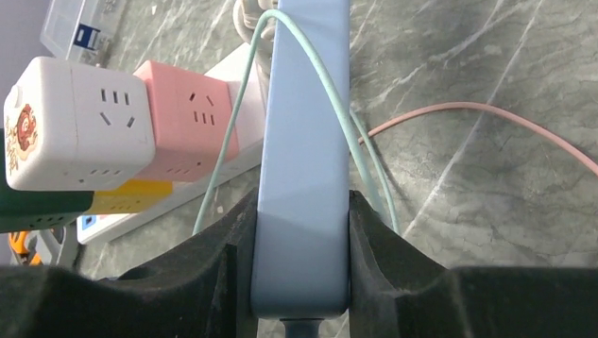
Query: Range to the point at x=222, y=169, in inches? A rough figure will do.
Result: 12in.
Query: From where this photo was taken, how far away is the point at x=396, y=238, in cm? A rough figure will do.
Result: 10cm.
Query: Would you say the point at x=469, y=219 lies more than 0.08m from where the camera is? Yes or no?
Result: Yes.
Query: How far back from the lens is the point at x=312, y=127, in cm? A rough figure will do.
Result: 13cm.
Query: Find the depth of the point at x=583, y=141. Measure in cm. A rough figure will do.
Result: 17cm.
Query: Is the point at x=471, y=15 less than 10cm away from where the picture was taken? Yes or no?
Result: No.
